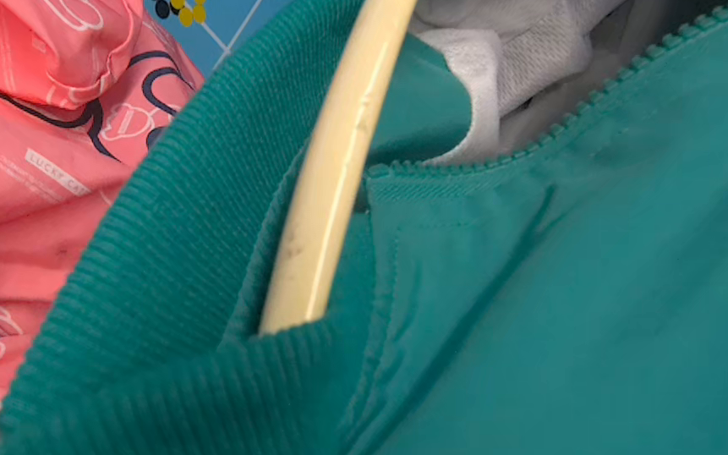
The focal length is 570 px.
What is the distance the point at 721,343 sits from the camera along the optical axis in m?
0.152

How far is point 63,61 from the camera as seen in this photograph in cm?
26.9

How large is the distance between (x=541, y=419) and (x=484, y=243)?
39 mm

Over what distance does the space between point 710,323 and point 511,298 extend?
0.149ft

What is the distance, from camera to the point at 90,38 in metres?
0.273

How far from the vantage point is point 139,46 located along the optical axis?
347mm

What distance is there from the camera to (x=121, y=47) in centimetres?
29.7

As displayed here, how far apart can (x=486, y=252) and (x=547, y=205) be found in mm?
23

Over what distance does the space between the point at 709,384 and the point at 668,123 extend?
2.46 inches

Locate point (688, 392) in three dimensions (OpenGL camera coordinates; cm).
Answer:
(7.0, -3.6, -14.8)

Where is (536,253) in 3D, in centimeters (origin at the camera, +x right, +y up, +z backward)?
(3.9, -0.7, -15.1)

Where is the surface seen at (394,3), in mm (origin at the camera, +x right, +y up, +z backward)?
(4, 35, -102)

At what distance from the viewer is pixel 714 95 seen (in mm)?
174

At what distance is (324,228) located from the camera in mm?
88

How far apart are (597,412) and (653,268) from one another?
35 millimetres

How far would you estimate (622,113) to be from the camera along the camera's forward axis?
0.572 ft

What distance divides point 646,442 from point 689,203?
0.055 meters

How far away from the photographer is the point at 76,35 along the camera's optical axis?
26.5cm
